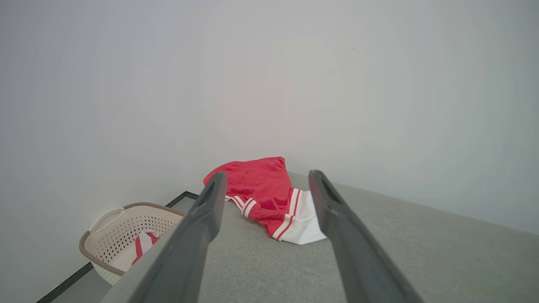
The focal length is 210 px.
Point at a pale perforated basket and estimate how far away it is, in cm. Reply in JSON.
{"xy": [107, 241], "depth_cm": 63.4}
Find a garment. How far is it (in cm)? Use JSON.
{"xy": [272, 203], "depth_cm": 37.0}
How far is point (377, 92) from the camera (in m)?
0.568
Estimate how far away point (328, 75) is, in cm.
58.8
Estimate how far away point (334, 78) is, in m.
0.586
